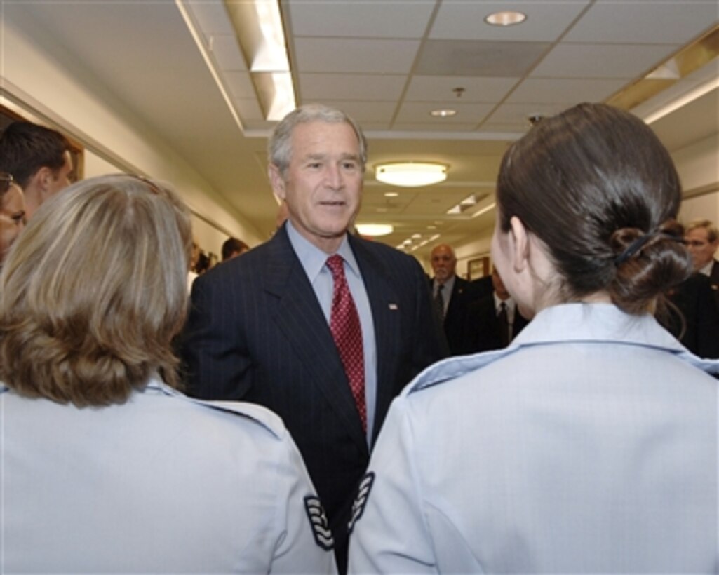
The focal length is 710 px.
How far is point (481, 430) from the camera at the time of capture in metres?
0.88

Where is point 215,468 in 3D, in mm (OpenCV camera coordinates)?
(-196, 248, 971)

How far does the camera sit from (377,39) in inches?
189

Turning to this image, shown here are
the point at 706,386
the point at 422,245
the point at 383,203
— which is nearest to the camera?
the point at 706,386

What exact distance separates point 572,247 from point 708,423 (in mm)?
278

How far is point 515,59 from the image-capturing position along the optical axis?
5.19 meters

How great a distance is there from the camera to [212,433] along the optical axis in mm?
988

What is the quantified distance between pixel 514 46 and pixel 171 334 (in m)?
4.43

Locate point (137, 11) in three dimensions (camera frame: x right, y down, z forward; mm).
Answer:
(-1280, -1589, 4094)

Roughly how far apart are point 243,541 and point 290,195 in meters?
1.31

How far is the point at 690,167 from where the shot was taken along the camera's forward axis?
783 cm

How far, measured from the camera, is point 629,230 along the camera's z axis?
2.87 ft

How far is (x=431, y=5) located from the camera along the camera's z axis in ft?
13.8

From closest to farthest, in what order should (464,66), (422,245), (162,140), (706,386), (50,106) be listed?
(706,386)
(50,106)
(464,66)
(162,140)
(422,245)

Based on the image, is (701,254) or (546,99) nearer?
(701,254)

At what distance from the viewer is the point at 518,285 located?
3.28 feet

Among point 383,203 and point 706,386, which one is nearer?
point 706,386

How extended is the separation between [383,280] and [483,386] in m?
1.20

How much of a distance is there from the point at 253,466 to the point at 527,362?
1.33ft

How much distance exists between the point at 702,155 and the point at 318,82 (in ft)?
14.3

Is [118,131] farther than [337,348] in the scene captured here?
Yes

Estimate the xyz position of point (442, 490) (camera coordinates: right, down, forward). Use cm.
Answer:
(10, 25, 89)

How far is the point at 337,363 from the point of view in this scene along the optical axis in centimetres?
183
